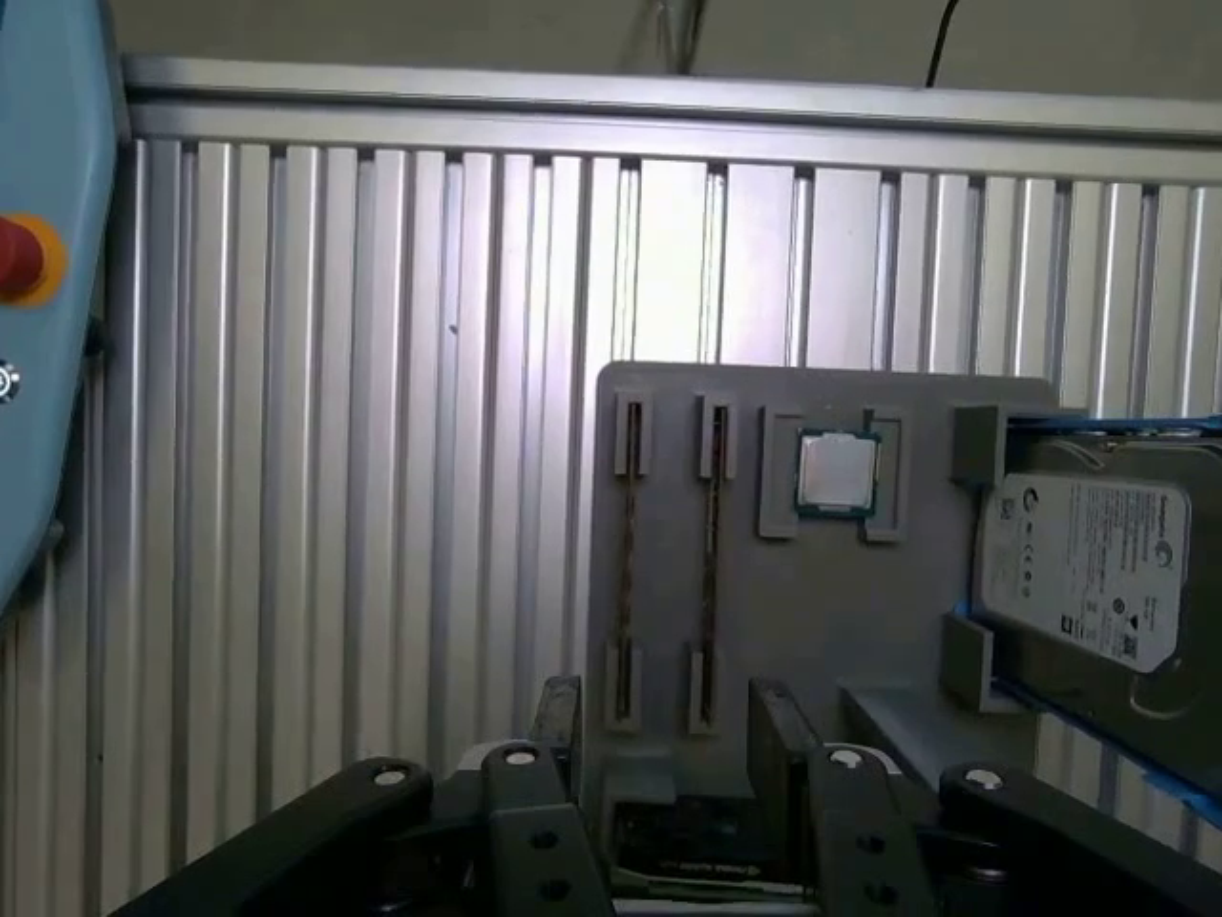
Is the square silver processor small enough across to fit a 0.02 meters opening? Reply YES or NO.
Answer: NO
